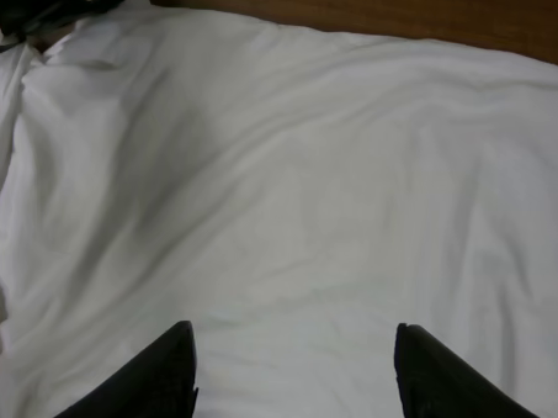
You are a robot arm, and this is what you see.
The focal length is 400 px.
the white cloth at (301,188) depth:
35.4 centimetres
TCP lateral offset to the white cloth:
left by 0.4 centimetres
